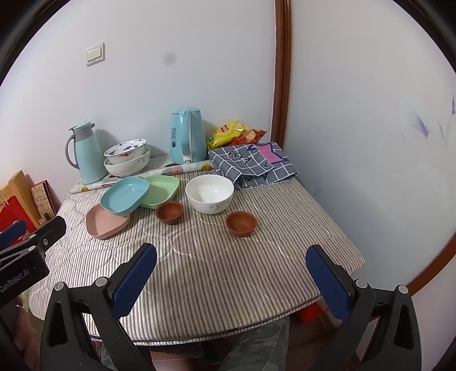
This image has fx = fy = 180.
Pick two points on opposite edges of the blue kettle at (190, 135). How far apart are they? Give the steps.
Real span ≈ 13.1 cm
Edge pixels: (169, 137), (205, 134)
Span in the image = √((205 − 169)² + (137 − 134)²) = 36 px
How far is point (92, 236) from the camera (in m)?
0.324
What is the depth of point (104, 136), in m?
0.586
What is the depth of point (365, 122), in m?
0.358
